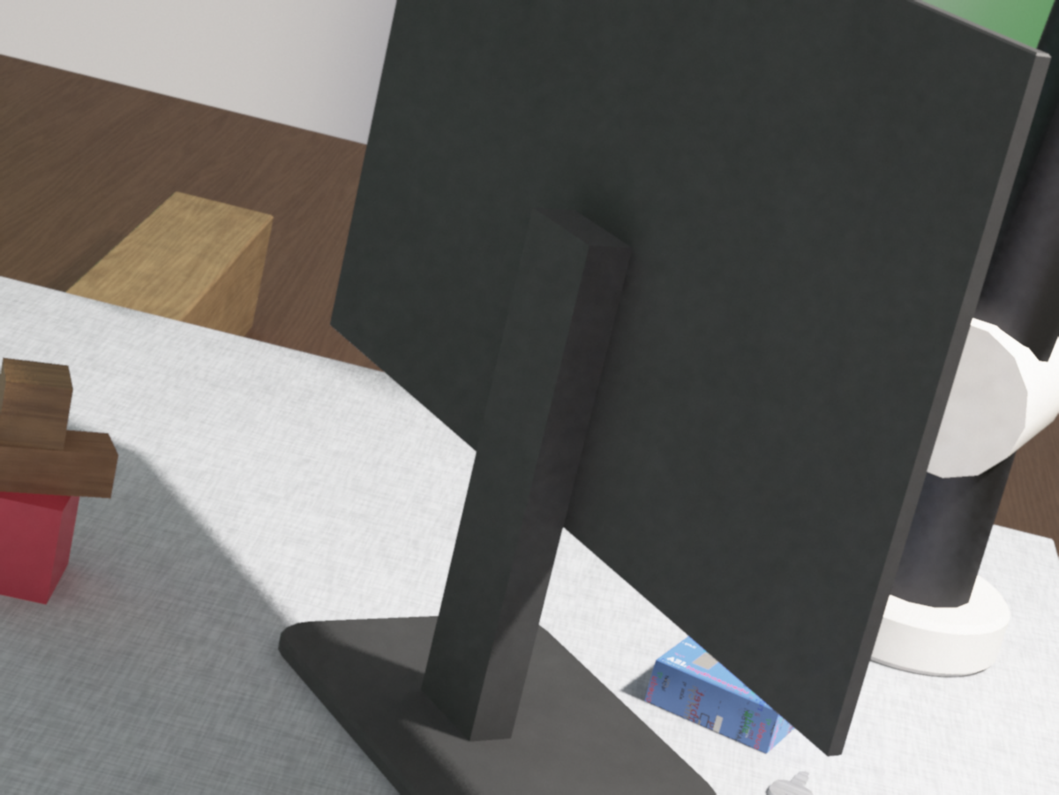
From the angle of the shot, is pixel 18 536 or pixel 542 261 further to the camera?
pixel 18 536

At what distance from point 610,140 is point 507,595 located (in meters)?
0.23

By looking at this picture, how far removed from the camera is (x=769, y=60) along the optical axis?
106.0 cm

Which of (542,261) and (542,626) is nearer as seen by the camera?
(542,261)

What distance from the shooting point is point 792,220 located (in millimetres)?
1045

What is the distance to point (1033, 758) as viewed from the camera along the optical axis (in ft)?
4.52

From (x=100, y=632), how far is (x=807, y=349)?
1.450ft

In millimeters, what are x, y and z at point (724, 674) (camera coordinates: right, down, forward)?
(108, 154, 1324)

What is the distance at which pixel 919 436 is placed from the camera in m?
0.97

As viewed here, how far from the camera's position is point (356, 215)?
54.60 inches

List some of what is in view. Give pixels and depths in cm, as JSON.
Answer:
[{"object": "cube", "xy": [34, 403], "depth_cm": 125.8}]

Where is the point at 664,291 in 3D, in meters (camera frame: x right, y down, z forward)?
(0.064, -0.050, 1.125)

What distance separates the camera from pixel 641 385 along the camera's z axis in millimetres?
1141

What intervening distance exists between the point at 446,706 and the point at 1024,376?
1.320ft

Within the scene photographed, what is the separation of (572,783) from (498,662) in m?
0.07

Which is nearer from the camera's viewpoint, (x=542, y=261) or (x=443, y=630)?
(x=542, y=261)

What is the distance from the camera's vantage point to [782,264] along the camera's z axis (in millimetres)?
1051

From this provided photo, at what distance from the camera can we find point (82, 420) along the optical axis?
153.4 cm
